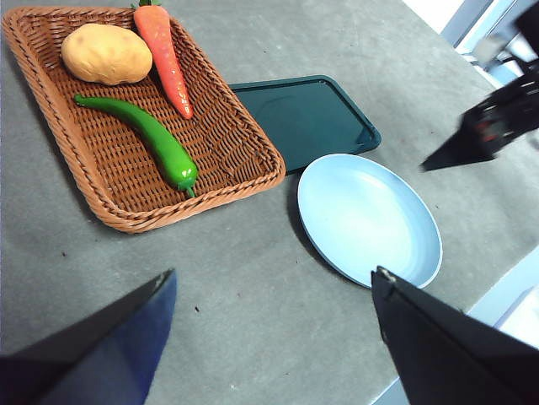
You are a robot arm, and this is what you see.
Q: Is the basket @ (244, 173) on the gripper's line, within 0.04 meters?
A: no
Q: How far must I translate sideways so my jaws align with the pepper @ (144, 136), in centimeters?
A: left 13.6
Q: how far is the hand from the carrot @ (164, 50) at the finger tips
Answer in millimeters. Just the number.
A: 394
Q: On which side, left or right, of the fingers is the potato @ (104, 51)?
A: left
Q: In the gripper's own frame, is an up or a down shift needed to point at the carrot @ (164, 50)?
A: up
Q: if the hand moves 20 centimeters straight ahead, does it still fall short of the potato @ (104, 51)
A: yes
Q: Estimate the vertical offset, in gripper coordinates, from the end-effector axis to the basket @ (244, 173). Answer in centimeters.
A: down 4.7
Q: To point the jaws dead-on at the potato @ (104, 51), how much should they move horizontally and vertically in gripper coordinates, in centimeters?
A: left 17.9, then up 7.9
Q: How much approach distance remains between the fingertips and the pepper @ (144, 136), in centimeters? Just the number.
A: 28.3
